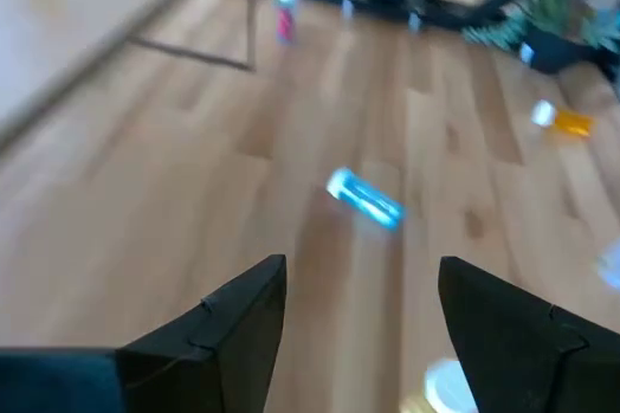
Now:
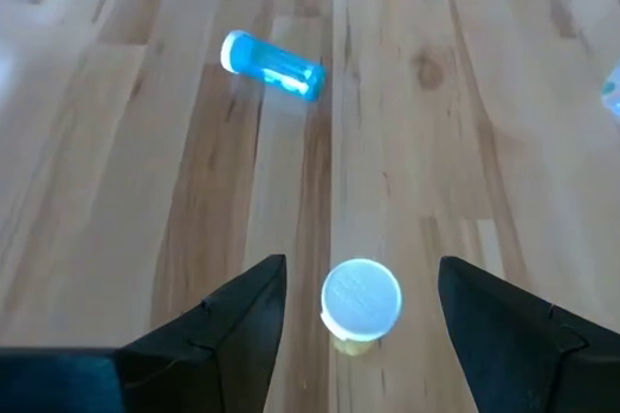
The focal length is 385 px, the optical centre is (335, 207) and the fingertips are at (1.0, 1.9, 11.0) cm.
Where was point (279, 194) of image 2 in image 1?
[366, 299]
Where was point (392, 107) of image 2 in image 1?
[448, 246]
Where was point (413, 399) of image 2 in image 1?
out of view
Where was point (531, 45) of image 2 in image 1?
[548, 219]
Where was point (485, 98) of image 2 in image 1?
[514, 253]
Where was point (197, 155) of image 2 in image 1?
[304, 255]
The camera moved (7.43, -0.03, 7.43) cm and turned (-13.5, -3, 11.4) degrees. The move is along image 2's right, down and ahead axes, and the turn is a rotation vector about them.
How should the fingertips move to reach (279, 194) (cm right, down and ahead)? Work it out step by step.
In image 1: (366, 299)
Lens distortion: small
Corrected for the turn = (366, 299) rotated by (13.5, 3, -11.4) degrees = (394, 198)
Parallax in x = 394 − 279 = 115 px
Pixels from centre = 394 − 335 = 59 px
Depth = (focal length × move right − pixels from centre × move ahead) ÷ parallax = (385 × 7.43 − 59 × 7.43) ÷ 115 = (2860.55 − 438.37) ÷ 115 = 2422.18 ÷ 115 = 21.1 cm
Right of the camera = (x − centre x) × depth ÷ focal length = (279 − 335) × 21.1 ÷ 385 = -3.1 cm
Down from the camera = (y − centre y) × depth ÷ focal length = (194 − 207) × 21.1 ÷ 385 = -0.7 cm
Offset = (right, down, depth) − fingertips = (-3.1, -0.7, 21.1) − (1.0, 1.9, 11.0) = (-4.1, -2.6, 10.1) cm
Is that point where the fingertips would close? no
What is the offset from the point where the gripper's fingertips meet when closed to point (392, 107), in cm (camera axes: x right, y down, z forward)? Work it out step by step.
In image 1: (448, 246)
Lens distortion: small
Corrected for the turn = (448, 246) rotated by (13.5, 3, -11.4) degrees = (468, 129)
Parallax in x = 468 − 392 = 76 px
Pixels from centre = 468 − 335 = 133 px
Depth = (focal length × move right − pixels from centre × move ahead) ÷ parallax = (385 × 7.43 − 133 × 7.43) ÷ 76 = (2860.55 − 988.19) ÷ 76 = 1872.36 ÷ 76 = 24.6 cm
Right of the camera = (x − centre x) × depth ÷ focal length = (392 − 335) × 24.6 ÷ 385 = 3.6 cm
Down from the camera = (y − centre y) × depth ÷ focal length = (107 − 207) × 24.6 ÷ 385 = -6.4 cm
Offset = (right, down, depth) − fingertips = (3.6, -6.4, 24.6) − (1.0, 1.9, 11.0) = (2.6, -8.3, 13.6) cm
Is that point where the fingertips would close? no
